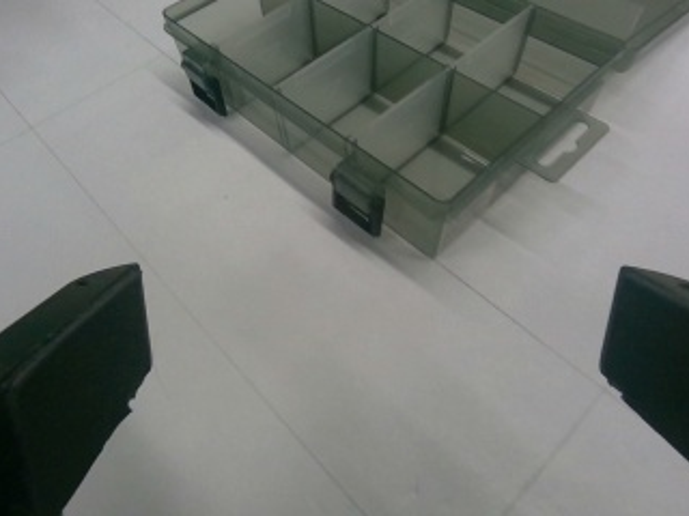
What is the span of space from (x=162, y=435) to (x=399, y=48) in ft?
0.65

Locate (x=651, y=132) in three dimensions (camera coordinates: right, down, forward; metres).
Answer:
(0.155, -0.064, 0.239)

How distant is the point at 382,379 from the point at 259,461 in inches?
2.11

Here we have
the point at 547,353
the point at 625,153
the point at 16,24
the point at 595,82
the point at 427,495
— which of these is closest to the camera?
the point at 427,495

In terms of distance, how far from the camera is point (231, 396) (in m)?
0.18

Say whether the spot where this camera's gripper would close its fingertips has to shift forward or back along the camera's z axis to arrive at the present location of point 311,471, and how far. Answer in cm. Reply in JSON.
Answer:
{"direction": "forward", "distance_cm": 5.1}

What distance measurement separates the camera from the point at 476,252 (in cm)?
20.7

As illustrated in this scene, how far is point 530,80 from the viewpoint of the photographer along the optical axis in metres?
0.26

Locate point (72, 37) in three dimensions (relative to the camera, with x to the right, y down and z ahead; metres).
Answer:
(-0.186, -0.151, 0.312)

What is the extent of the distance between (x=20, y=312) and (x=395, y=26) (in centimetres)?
22.5

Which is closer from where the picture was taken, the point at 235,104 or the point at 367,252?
the point at 367,252

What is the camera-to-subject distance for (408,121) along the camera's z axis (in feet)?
0.69

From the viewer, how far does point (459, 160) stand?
234 mm

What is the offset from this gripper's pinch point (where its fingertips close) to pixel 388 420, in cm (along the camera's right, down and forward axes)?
(1.1, 5.3, 5.9)

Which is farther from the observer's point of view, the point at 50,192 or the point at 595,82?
the point at 50,192

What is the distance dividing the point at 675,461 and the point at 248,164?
21.6 centimetres

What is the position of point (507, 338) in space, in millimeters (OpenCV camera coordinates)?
(64, 32, 186)

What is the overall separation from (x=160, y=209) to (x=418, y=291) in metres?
0.13

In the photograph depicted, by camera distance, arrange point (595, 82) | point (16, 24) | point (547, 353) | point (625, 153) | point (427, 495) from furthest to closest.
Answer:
point (16, 24) → point (625, 153) → point (595, 82) → point (547, 353) → point (427, 495)

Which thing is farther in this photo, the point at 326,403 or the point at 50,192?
the point at 50,192

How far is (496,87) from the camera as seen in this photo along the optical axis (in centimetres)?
25.6

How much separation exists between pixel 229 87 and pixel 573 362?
0.20 metres

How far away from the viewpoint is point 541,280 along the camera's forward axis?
0.651 ft

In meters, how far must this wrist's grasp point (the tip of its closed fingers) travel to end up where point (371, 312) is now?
0.08

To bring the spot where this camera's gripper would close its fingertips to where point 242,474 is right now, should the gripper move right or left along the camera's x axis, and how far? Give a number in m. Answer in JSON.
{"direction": "left", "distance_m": 0.042}

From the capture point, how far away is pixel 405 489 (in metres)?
0.16

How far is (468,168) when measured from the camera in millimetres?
232
